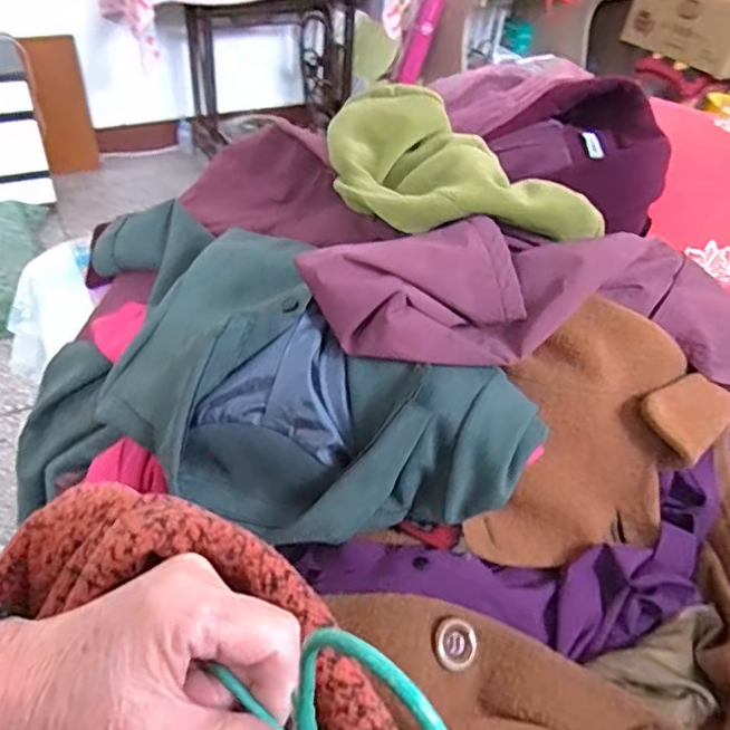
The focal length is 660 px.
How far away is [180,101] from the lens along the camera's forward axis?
261.4 cm

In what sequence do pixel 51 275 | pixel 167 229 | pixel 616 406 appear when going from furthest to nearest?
1. pixel 51 275
2. pixel 167 229
3. pixel 616 406

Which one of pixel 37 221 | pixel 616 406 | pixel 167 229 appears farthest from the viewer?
pixel 37 221

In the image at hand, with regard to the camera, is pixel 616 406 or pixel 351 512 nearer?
pixel 351 512

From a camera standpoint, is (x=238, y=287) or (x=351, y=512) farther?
(x=238, y=287)

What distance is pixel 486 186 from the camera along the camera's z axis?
0.607m

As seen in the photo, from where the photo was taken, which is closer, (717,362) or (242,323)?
(242,323)

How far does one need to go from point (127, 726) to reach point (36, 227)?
91.52 inches

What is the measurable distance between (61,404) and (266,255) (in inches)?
13.74

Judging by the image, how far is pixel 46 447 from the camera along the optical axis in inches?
32.44

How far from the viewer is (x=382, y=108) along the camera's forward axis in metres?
0.716

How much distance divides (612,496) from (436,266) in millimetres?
313

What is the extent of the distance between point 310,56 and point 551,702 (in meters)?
2.618

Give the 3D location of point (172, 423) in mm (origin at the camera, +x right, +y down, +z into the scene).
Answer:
(-173, 53, 592)

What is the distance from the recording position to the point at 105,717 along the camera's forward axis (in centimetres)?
21.0

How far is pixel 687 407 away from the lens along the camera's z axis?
2.205ft

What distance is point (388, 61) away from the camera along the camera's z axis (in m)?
2.652

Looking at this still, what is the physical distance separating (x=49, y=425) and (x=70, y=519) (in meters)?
0.562

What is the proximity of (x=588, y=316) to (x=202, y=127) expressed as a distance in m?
2.184

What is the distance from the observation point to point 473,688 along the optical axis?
0.549 meters

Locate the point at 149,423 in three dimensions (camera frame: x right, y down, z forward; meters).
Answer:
(-0.204, 0.055, 0.621)

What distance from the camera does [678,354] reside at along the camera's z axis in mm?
690

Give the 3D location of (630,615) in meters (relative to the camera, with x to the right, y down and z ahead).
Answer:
(0.260, 0.246, 0.644)
